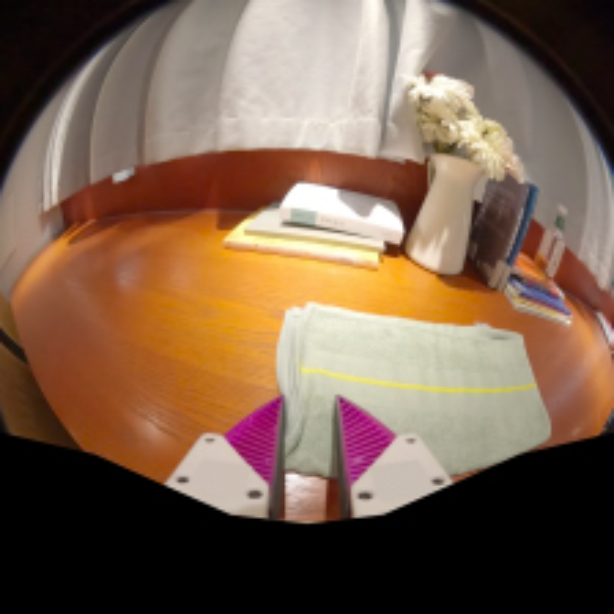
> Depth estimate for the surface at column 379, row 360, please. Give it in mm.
242 mm
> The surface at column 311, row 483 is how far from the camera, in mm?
149 mm
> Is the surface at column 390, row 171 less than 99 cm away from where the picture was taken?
Yes
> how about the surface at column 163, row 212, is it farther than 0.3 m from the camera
Yes
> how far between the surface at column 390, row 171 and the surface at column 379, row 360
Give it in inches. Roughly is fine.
17 in
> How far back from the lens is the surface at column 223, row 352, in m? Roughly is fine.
0.24 m
